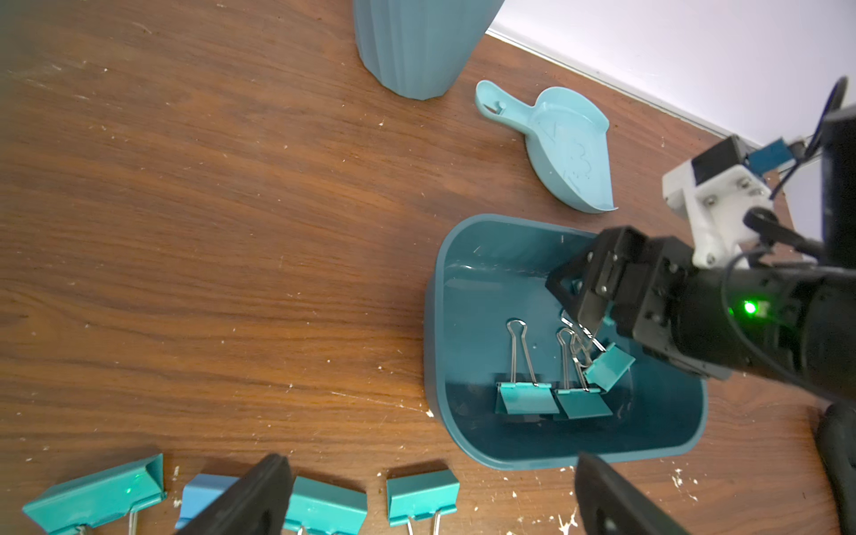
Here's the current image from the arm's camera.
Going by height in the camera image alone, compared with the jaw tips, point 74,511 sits lower.
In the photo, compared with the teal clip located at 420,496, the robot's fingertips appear higher.
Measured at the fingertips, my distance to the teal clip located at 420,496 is 151 millimeters.
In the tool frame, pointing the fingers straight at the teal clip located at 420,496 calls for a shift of 5 millimeters to the left and 136 millimeters down.
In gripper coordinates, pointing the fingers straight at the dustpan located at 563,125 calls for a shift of 168 millimeters to the right and 84 millimeters up.
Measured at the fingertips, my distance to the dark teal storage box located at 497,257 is 209 millimeters.
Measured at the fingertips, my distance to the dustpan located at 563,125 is 400 millimeters.
